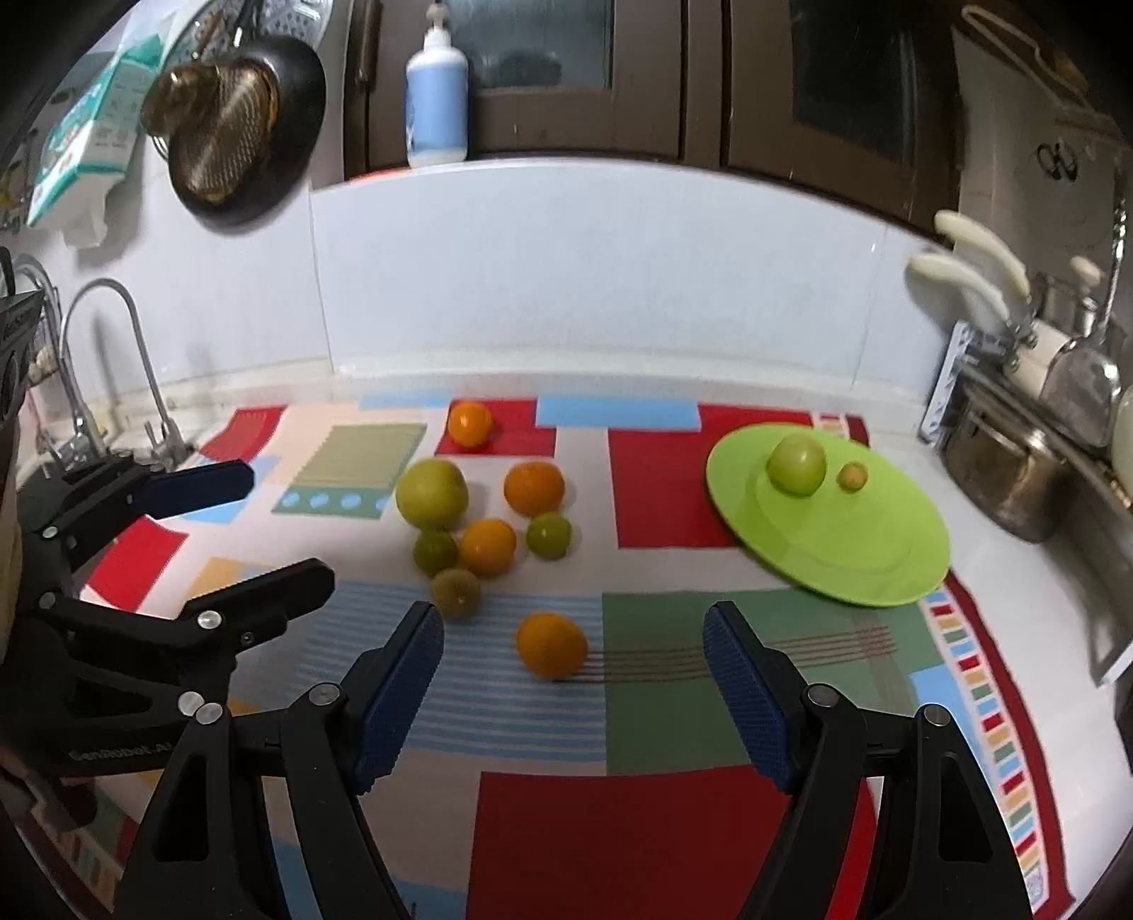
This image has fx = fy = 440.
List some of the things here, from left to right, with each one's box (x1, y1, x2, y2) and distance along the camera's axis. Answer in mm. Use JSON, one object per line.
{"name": "green apple", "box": [394, 458, 469, 530], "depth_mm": 265}
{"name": "small green fruit", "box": [413, 531, 458, 577], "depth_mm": 247}
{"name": "orange fruit", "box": [447, 401, 494, 449], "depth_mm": 356}
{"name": "orange fruit", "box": [459, 518, 517, 577], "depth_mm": 247}
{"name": "orange fruit", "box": [503, 461, 565, 517], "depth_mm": 289}
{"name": "orange fruit", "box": [516, 611, 588, 680], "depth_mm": 194}
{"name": "small green fruit", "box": [525, 512, 572, 560], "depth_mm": 262}
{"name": "green plate", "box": [706, 424, 950, 607], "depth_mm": 275}
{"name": "green apple", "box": [766, 432, 826, 497], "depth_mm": 307}

